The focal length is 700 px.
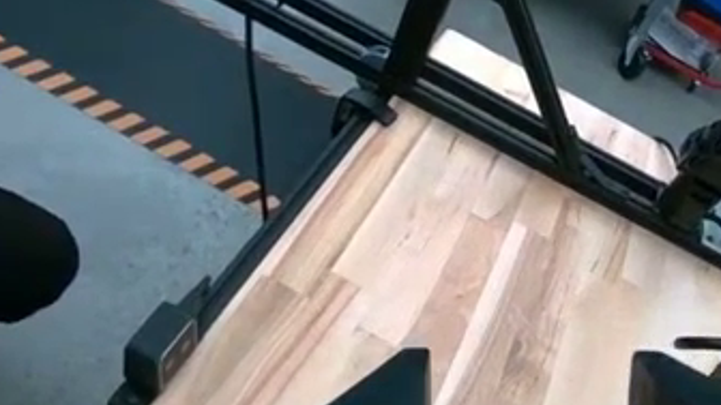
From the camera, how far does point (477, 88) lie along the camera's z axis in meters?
0.842

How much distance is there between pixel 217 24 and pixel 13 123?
0.659 m

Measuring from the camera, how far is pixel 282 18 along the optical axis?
84.2 cm

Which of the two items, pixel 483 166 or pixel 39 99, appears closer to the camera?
pixel 483 166

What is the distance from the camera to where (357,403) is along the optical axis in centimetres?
8.2

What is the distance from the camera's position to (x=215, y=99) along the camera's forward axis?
1912mm

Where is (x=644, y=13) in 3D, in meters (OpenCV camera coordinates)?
(1.075, -0.717, 2.531)

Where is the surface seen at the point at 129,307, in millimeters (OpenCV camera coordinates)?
(-451, 212, 1450)

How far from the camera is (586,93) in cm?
248.0

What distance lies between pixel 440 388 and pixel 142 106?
4.768 ft

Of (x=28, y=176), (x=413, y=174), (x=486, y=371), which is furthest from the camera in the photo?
(x=28, y=176)

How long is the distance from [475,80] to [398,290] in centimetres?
35.6

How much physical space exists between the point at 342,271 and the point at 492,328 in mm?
148

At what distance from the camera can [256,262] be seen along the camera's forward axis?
0.615 meters

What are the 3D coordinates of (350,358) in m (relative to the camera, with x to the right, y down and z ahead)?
(-0.006, 0.129, 0.569)

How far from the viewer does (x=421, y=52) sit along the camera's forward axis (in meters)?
0.784

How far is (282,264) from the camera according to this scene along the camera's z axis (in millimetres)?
621

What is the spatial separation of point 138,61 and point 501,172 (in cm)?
140.8

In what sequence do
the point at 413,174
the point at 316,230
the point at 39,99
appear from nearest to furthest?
1. the point at 316,230
2. the point at 413,174
3. the point at 39,99

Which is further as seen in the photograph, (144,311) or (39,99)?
(39,99)

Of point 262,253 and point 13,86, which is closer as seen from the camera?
point 262,253

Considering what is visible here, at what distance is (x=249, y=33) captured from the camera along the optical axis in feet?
3.090

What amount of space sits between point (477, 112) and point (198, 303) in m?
0.424
